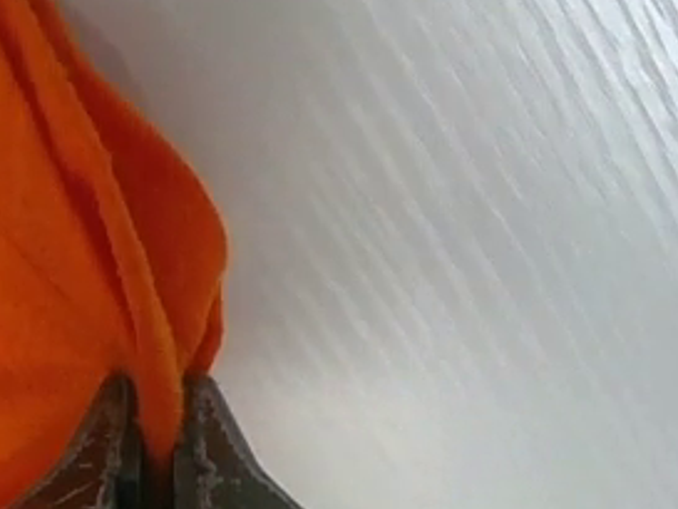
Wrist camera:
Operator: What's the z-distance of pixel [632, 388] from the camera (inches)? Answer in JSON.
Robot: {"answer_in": 6.7}
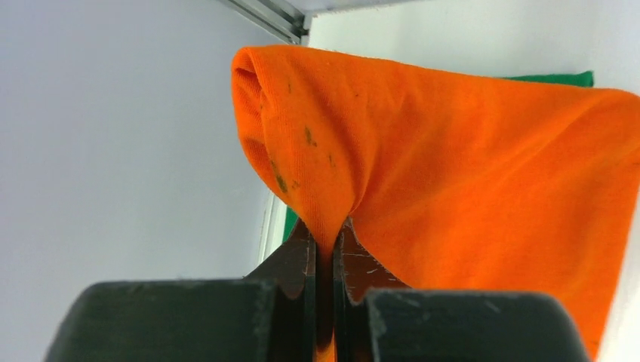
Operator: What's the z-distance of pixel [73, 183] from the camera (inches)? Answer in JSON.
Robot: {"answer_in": 10.4}
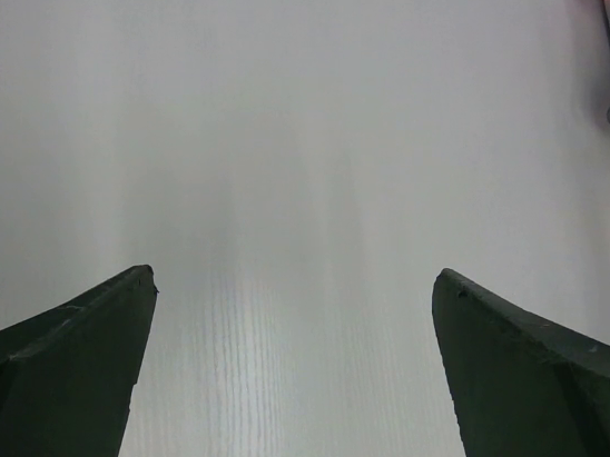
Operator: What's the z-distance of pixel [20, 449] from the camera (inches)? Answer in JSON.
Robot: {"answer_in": 3.1}
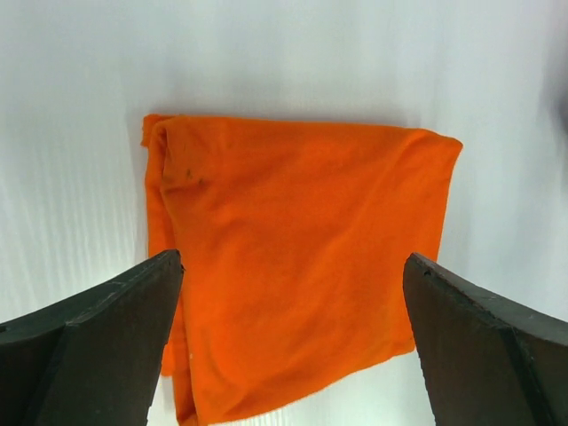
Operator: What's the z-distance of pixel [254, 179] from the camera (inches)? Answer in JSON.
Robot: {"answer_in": 9.8}
